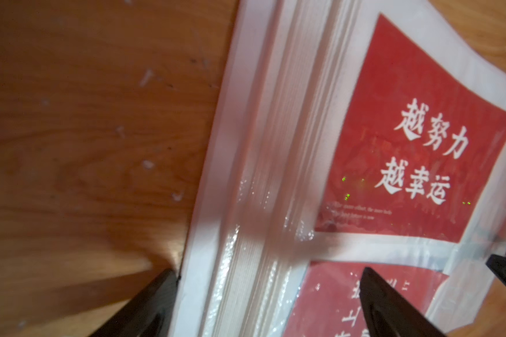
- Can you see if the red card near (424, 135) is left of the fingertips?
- no
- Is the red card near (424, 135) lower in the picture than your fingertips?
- no
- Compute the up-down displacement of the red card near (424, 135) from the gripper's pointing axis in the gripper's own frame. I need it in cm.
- up: 5.4 centimeters
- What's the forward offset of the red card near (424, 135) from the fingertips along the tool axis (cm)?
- 4.5 centimeters
